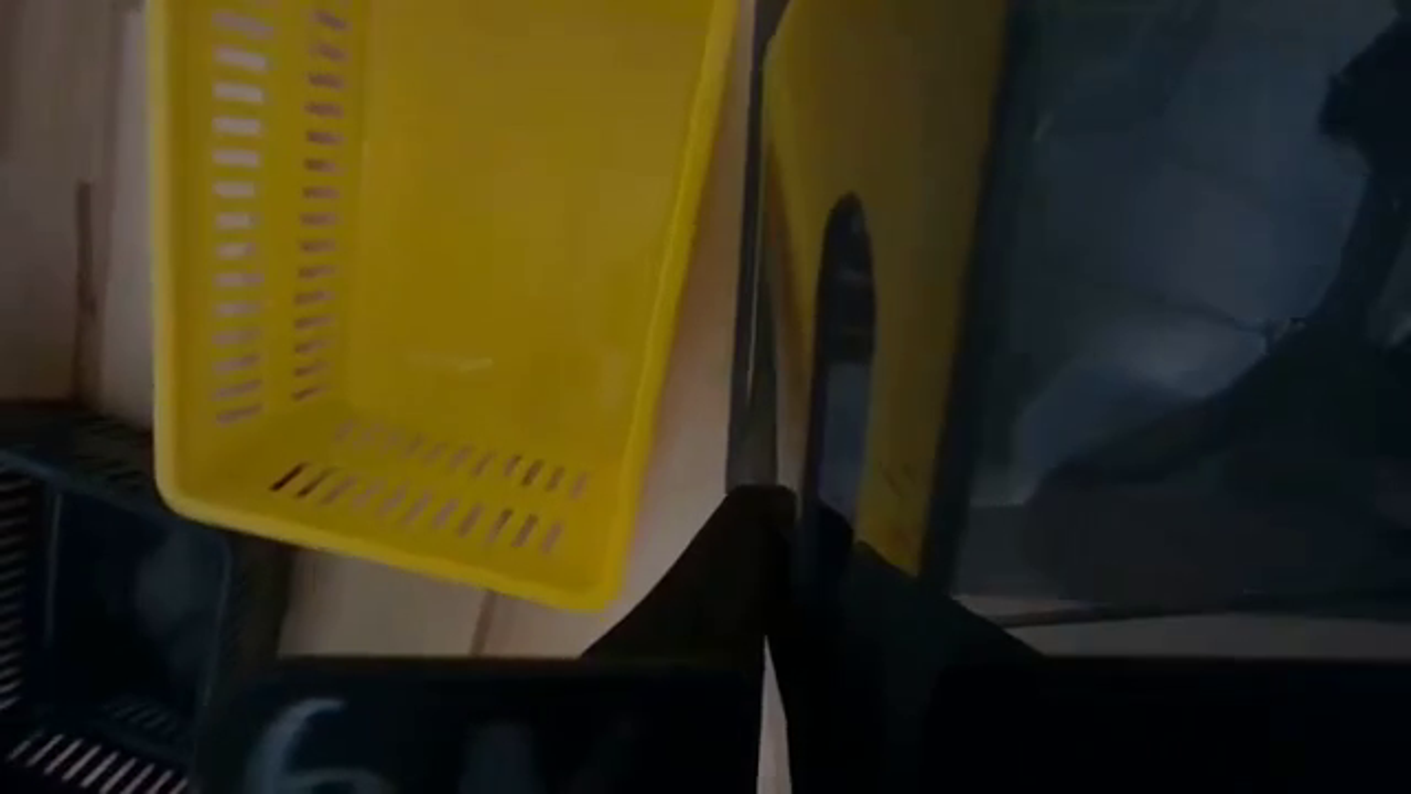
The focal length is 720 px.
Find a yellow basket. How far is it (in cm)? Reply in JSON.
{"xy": [419, 287], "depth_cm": 20.7}
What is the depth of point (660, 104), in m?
0.190
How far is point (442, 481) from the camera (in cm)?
19.7
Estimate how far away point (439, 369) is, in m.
0.213
